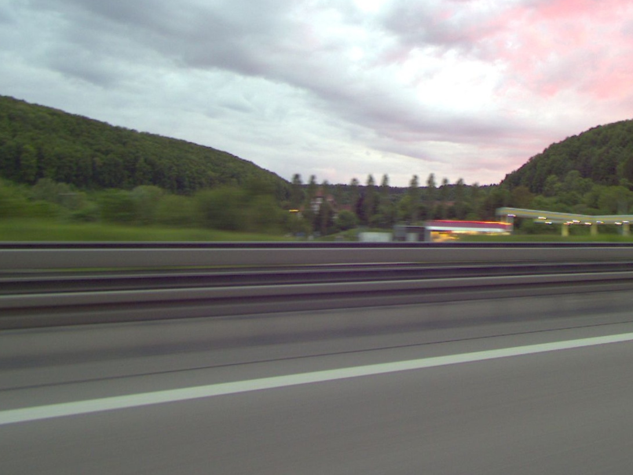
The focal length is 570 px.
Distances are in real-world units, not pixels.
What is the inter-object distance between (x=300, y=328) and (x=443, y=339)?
6.34ft

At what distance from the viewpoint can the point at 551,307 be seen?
32.4 feet

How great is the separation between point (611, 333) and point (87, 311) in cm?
663

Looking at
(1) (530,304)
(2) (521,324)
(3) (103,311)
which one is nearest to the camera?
(3) (103,311)

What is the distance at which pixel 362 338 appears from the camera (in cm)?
723

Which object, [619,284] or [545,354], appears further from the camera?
[619,284]

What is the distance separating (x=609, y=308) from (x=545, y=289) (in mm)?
2047

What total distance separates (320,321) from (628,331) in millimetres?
4456

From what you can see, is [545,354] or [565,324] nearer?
[545,354]

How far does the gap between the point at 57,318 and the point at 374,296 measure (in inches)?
142

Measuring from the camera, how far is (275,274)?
945cm

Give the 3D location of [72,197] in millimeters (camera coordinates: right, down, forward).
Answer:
(-24755, -3946, 60592)

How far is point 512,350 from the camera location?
6635 millimetres

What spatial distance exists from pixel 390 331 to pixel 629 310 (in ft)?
16.9

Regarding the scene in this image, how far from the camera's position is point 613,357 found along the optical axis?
20.7 feet

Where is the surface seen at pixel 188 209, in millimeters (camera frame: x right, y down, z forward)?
(-11470, -2431, 52857)

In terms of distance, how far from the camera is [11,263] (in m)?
5.83

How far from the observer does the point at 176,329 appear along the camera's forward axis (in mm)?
7683

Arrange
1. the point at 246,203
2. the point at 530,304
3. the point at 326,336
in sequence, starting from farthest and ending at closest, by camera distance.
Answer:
the point at 246,203 > the point at 530,304 > the point at 326,336

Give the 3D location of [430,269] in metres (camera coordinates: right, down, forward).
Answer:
(2.20, 0.58, 10.84)

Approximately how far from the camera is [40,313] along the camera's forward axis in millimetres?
5731

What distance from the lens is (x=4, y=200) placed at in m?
48.3

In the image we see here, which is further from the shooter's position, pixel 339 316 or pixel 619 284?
pixel 619 284
